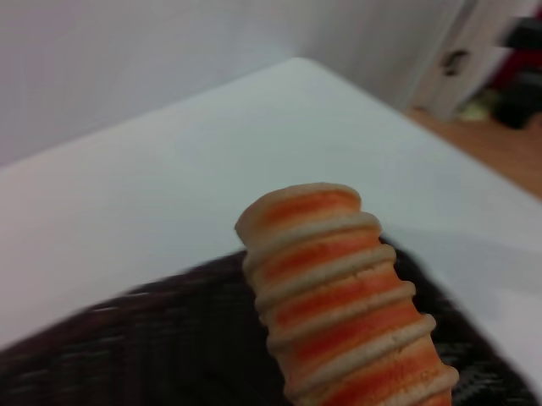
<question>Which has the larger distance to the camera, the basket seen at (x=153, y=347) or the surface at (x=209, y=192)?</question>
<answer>surface at (x=209, y=192)</answer>
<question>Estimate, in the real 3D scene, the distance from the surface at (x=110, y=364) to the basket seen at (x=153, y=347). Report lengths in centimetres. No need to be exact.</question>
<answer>3</answer>
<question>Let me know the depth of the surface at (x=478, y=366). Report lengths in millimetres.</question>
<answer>374</answer>
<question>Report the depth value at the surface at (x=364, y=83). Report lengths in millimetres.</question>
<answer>961</answer>
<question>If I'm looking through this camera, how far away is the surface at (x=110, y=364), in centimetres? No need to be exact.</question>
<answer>33</answer>
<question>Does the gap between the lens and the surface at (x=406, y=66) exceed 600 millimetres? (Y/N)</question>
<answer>Y</answer>
